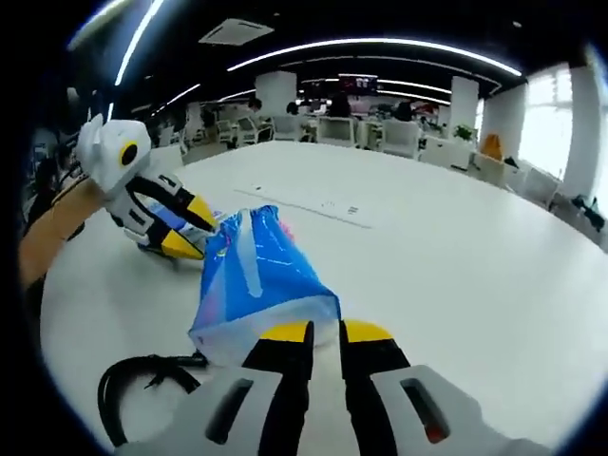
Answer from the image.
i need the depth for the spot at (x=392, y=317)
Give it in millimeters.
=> roughly 160mm
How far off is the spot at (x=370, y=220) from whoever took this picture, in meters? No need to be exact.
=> roughly 0.30m
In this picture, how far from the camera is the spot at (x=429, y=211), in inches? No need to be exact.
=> roughly 13in
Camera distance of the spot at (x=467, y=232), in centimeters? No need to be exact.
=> roughly 28cm
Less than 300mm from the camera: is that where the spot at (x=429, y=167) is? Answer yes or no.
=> no
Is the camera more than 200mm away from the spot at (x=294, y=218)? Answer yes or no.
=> yes
